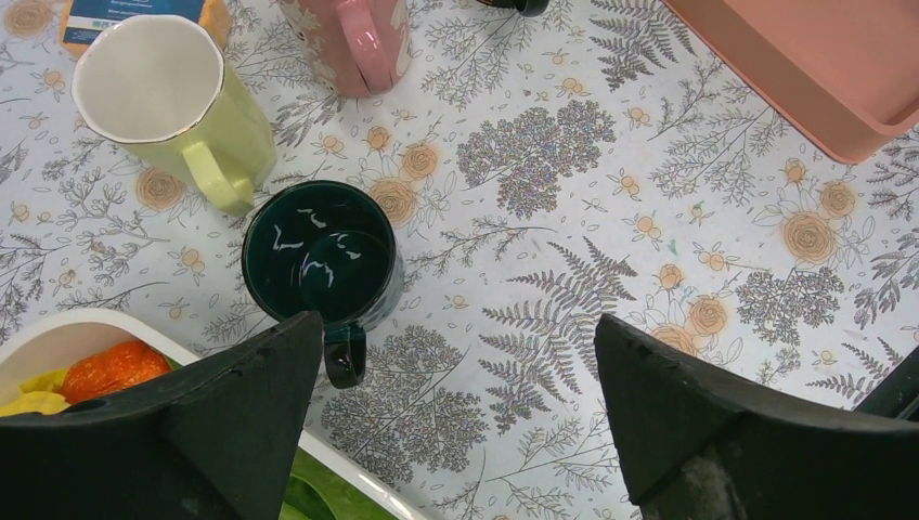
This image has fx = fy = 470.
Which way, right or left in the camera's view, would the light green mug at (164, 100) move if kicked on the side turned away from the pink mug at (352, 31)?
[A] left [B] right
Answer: B
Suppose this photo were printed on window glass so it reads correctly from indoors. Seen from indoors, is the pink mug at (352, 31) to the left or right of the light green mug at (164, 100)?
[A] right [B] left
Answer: A
